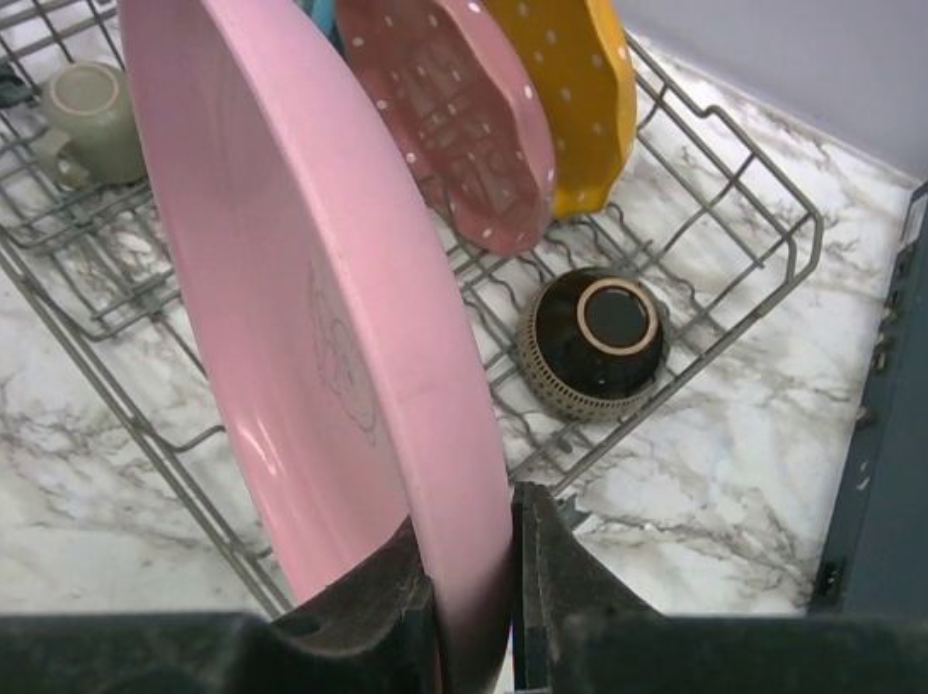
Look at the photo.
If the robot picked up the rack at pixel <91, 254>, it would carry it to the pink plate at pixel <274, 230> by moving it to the right in the frame.
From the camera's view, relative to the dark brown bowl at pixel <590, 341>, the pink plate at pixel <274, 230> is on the left.
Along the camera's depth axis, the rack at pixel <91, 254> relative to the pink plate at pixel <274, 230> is farther.
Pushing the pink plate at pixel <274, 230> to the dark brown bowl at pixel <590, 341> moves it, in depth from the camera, farther
